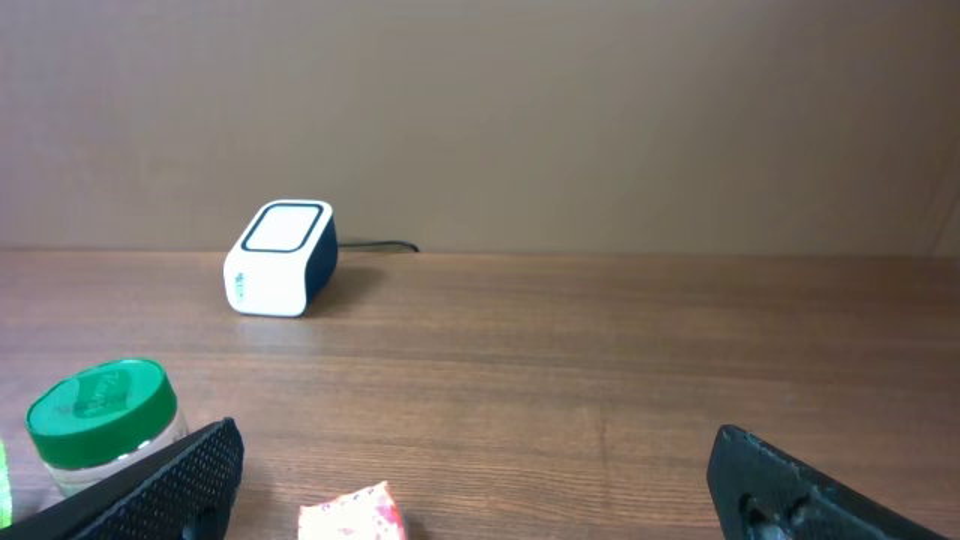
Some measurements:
where's the red-and-white packet @ (357, 516) from the tool tip, lateral vertical and depth
Report lengths in inches. No need to be exact. Just the number. Count left and down and forward as positive.
[2, 6, 4]
Please estimate the fingertips' distance from the jar @ (105, 419). Report lengths in inches. No need to be exact. Just the number.
10
